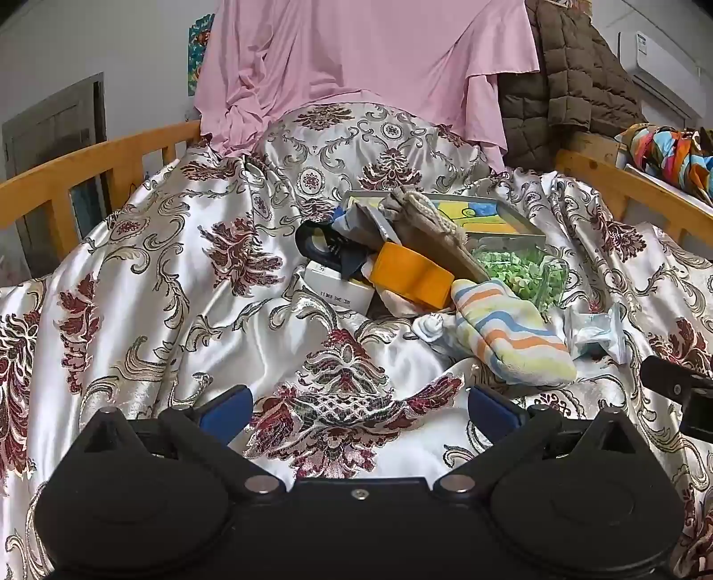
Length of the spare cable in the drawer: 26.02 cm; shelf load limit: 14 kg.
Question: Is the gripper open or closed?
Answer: The gripper is open, with its two jaws wide apart.

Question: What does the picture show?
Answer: A black gripper faces a pile of mixed items on a shiny floral cover, with pink fabric draped behind and wooden rails on both sides.

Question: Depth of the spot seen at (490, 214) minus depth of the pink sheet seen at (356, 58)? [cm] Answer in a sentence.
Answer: I'd say -28.4 cm.

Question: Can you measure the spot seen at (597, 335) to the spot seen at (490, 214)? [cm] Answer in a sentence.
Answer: It comes to 45.8 cm.

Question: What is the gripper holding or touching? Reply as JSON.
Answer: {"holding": null, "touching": null}

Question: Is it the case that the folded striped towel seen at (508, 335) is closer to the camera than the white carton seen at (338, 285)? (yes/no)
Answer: yes

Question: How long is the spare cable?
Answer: 26.02 cm

